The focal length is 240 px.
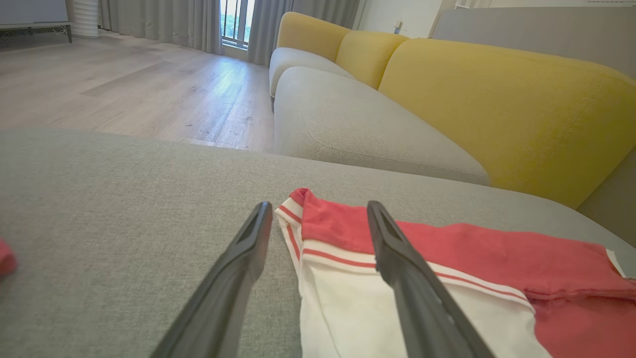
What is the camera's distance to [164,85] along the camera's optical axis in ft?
5.10

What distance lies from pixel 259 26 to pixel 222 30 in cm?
48.6

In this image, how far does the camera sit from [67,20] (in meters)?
1.80

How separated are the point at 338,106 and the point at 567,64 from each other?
61.0 cm

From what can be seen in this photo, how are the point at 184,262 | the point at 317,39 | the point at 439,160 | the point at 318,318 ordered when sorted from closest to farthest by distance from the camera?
the point at 318,318, the point at 184,262, the point at 439,160, the point at 317,39

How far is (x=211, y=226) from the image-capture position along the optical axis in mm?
187

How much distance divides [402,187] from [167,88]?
1728 millimetres

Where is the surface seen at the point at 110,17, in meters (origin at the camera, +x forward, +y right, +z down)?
(2.597, -2.356, -1.958)

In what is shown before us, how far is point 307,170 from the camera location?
317 millimetres

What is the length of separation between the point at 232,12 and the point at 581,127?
141.28 inches

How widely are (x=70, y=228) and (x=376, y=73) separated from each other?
5.514 ft

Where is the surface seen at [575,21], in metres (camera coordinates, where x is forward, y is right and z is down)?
(0.797, 0.924, -0.604)

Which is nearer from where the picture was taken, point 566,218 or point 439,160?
point 566,218

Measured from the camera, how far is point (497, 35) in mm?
1108

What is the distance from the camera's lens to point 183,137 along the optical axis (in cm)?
106.2

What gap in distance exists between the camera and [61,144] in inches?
9.61

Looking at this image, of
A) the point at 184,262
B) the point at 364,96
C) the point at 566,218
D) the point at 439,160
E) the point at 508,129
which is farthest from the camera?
the point at 364,96

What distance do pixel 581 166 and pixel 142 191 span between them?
37.14 inches

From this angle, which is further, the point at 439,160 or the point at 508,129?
the point at 508,129

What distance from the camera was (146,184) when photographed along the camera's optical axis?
21.4 centimetres

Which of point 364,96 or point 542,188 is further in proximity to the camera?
point 364,96

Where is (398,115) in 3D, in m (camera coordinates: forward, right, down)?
(0.849, 0.284, -0.263)

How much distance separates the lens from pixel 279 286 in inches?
6.25
